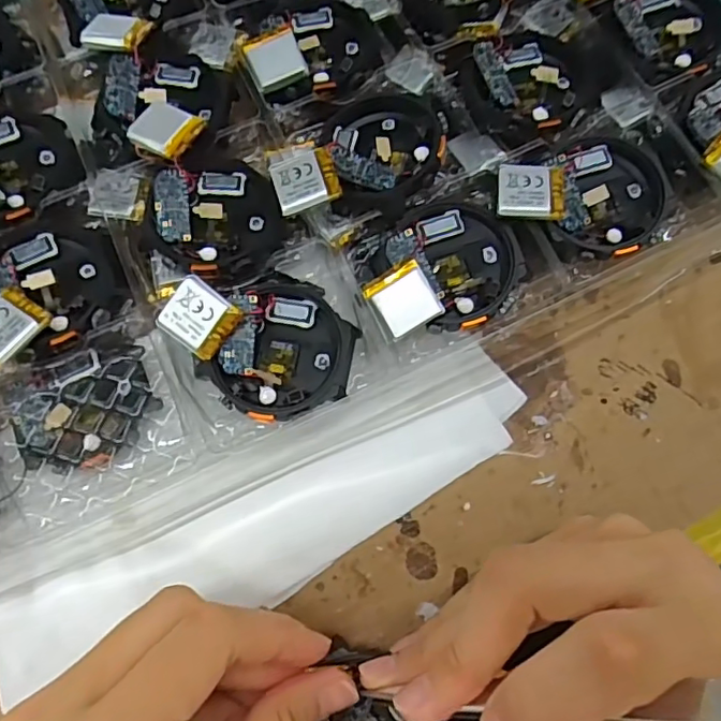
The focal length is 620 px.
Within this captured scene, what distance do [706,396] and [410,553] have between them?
5.25 inches

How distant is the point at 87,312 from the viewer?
0.730 ft

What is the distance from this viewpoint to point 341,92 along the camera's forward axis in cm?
25.7

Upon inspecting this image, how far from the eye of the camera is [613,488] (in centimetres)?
23.4

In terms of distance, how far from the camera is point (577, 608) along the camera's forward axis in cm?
16.1

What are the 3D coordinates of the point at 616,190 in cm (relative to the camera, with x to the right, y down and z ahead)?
(10.0, -6.6, 24.1)

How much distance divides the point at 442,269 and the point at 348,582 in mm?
121

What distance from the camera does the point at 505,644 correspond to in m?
0.16

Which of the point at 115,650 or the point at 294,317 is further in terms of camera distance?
the point at 294,317

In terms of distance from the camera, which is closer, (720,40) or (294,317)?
(294,317)

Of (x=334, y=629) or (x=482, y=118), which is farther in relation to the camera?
(x=482, y=118)

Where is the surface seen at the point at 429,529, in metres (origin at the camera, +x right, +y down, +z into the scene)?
(0.026, 0.063, 0.231)

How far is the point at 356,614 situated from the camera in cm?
22.2

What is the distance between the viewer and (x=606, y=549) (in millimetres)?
170

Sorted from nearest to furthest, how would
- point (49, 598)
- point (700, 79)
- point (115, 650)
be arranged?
point (115, 650) < point (49, 598) < point (700, 79)

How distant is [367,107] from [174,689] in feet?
0.70

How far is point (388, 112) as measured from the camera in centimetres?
25.0

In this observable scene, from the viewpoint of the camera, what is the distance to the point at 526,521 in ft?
0.76

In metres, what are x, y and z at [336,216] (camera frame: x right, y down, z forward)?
(-0.009, -0.055, 0.237)

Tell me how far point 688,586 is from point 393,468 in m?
0.11

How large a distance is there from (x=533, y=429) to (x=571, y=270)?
0.06m

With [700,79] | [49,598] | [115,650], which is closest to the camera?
[115,650]

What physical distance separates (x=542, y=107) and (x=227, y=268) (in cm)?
14.1
